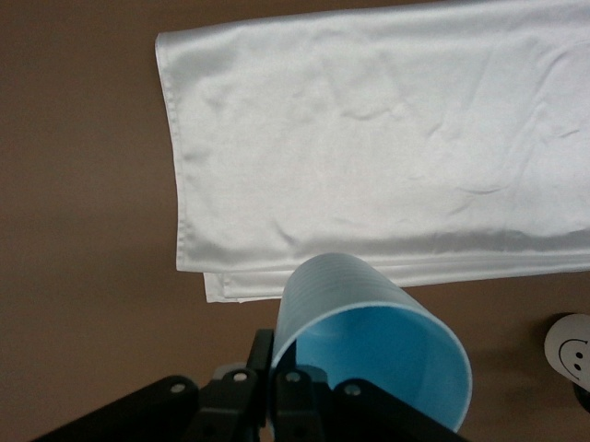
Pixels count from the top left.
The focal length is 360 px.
What depth does the camera see pixel (x=51, y=133) at? 47.7 cm
the depth at pixel (x=101, y=63)? 46.4 cm
Please report the distance between the lens and pixel (x=33, y=208). 48.9 cm
Could you tell me how far apart pixel (x=219, y=65) and pixel (x=51, y=133) really are? 24.7 cm
Verify: pixel (x=65, y=410) has smaller depth from the camera than pixel (x=219, y=65). True or false? False
